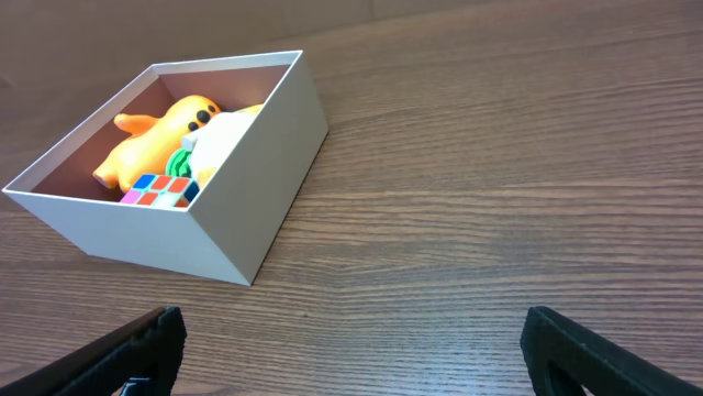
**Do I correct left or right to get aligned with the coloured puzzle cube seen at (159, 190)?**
That's left.

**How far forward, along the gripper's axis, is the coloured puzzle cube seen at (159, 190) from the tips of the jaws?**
Close to 189 millimeters.

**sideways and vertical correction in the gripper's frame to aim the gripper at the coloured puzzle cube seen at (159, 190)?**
The gripper should go 153 millimeters to the left and 43 millimeters down.

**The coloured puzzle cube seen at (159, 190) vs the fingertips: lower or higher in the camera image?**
In the camera image, the coloured puzzle cube seen at (159, 190) appears higher than the fingertips.

